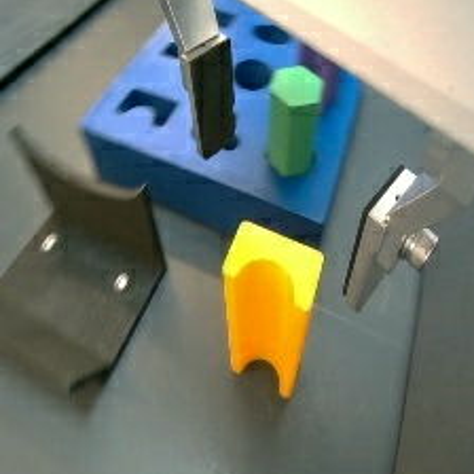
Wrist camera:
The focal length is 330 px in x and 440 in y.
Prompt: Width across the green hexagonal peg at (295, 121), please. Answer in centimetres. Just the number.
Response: 3.5

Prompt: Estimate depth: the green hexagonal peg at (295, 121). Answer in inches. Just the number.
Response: 9.5

